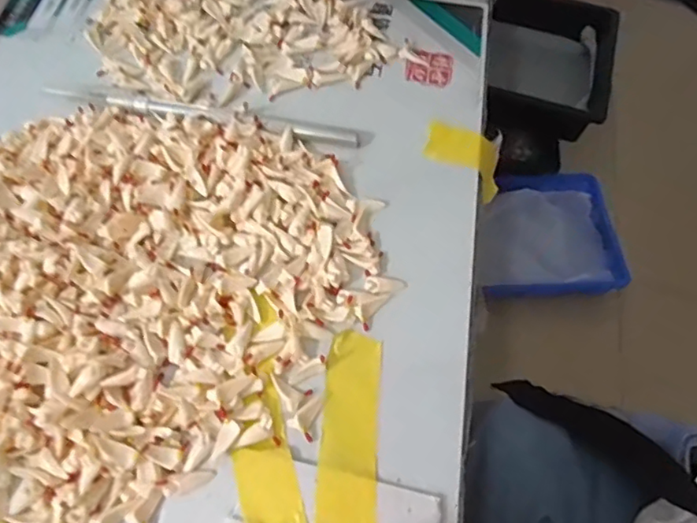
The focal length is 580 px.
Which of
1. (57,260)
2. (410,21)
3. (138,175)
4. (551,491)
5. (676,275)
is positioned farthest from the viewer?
(676,275)

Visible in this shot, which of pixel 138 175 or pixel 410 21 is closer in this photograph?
pixel 138 175

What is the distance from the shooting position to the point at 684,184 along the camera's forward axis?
1544 millimetres

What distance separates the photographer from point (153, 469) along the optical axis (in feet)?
0.613

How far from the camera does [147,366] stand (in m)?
0.206

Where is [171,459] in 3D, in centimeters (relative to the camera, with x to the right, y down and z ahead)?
(-6.0, 6.7, 19.1)

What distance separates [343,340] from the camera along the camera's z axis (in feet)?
0.722

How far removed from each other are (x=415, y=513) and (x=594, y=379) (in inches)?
36.65

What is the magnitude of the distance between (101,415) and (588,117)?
3.458 ft

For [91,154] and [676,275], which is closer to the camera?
[91,154]

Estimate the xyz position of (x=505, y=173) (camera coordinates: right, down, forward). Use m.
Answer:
(0.302, -0.171, 1.141)

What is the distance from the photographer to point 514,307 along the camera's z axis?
1.045 m

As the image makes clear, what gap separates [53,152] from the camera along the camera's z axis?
0.239 metres

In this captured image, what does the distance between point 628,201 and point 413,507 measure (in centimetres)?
161.3

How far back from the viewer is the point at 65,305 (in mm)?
206

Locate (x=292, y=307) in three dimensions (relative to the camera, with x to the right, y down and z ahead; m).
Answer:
(-0.022, 0.018, 0.218)

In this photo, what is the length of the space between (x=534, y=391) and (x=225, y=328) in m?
0.324

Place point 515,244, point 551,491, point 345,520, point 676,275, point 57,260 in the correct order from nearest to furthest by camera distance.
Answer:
point 345,520
point 57,260
point 551,491
point 515,244
point 676,275

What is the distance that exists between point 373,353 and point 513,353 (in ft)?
2.825

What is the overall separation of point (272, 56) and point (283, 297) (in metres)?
0.132

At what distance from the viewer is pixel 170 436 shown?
0.195 m

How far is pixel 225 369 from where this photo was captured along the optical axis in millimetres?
207

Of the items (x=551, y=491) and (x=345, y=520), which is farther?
(x=551, y=491)
